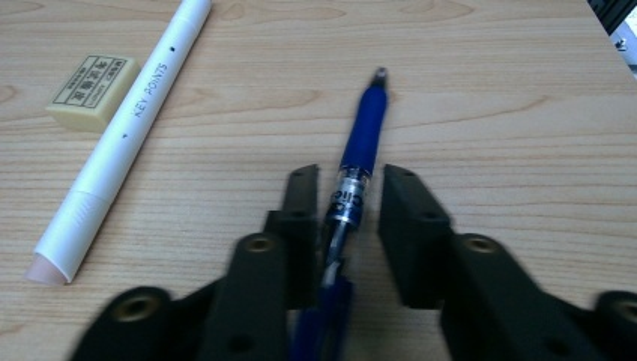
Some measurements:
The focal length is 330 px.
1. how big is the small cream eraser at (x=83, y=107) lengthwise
It's about 0.036 metres long.
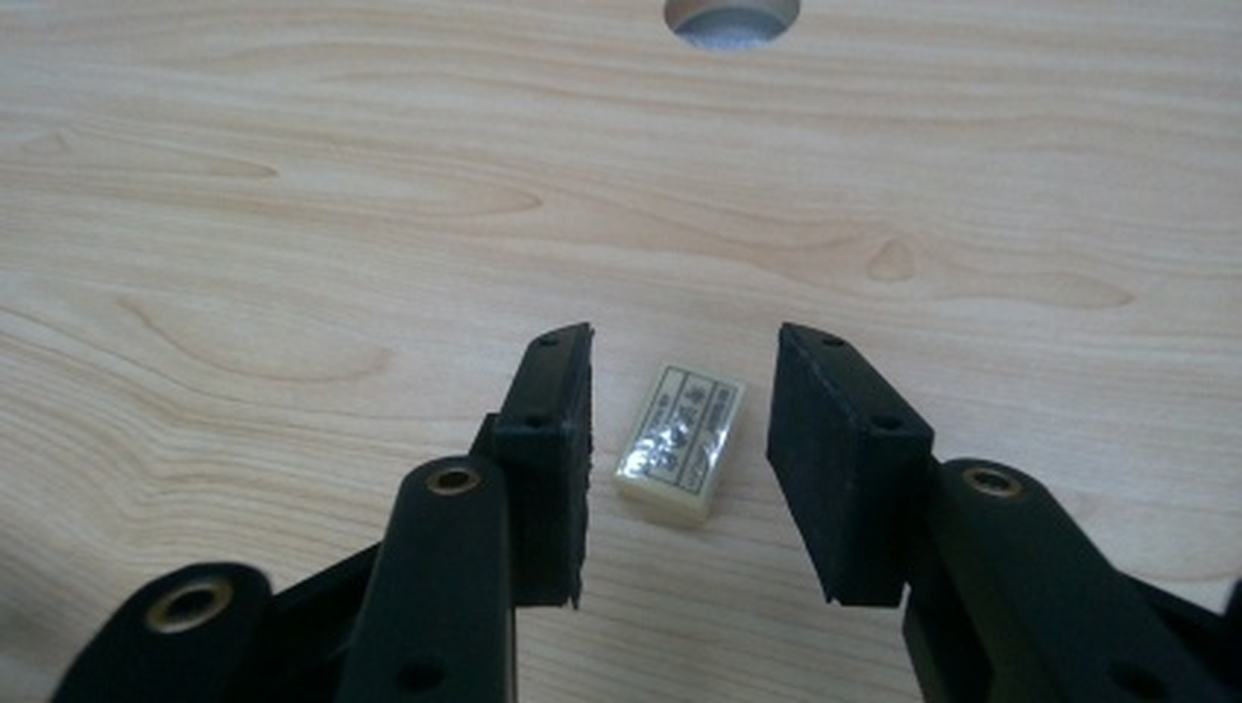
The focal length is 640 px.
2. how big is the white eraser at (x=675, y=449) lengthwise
It's about 0.033 metres long.
